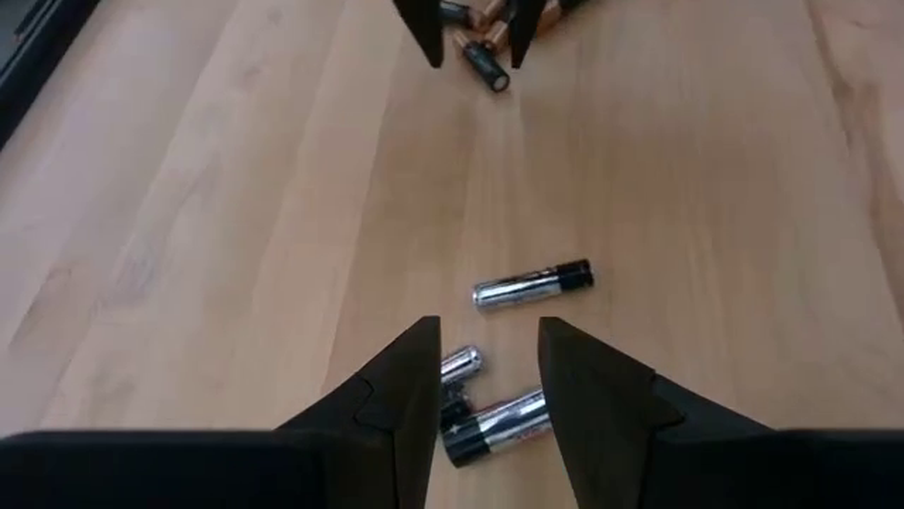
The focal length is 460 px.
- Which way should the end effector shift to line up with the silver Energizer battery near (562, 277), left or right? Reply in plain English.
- Right.
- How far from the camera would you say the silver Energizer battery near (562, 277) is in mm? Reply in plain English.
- The silver Energizer battery near (562, 277) sits about 160 mm away.
